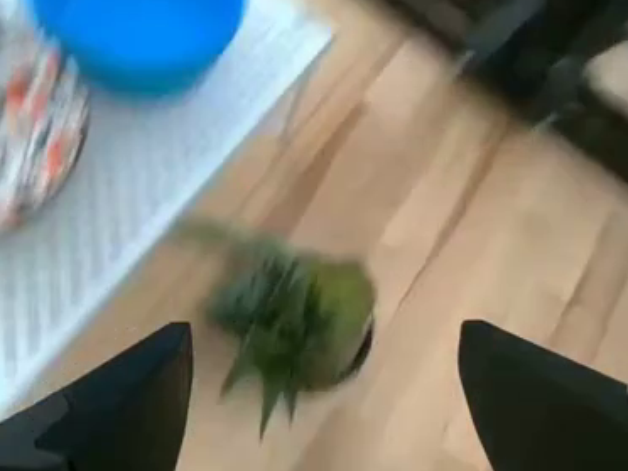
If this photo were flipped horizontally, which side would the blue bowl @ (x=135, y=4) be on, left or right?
right
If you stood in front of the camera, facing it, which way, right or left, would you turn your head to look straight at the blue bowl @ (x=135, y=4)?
right
